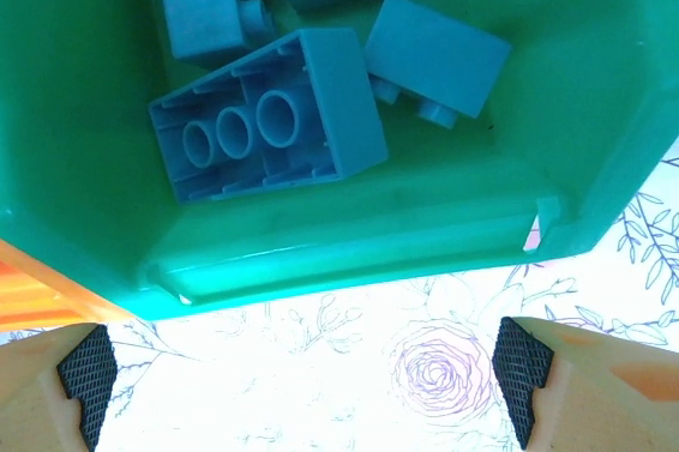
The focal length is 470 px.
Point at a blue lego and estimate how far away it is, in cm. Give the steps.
Pixel: (286, 116)
Endpoints: (249, 56), (283, 187)
Apparent span = √((283 - 249)² + (187 - 56)²) = 135 px
Real span ≈ 3.1 cm
Depth = focal length · real span / apparent span = 470 · 3.1 / 135 = 10.8 cm
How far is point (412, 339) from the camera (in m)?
0.15
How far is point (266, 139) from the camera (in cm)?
10.7
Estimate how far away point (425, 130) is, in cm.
13.9
